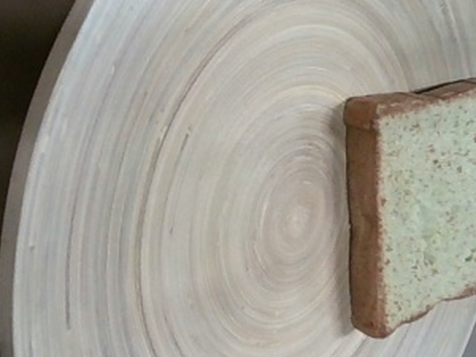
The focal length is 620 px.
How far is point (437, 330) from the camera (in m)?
0.335
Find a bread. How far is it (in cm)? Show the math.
Pixel: (462, 167)
Edge pixels: (459, 81), (466, 293)
Apparent size = sqrt((466 - 459)^2 + (293 - 81)^2) = 212 px
True size: about 10.8 cm
Depth = focal length * true size / apparent size = 620 * 10.8 / 212 = 31.6 cm
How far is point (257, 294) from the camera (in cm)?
26.2
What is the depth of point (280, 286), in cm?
27.2
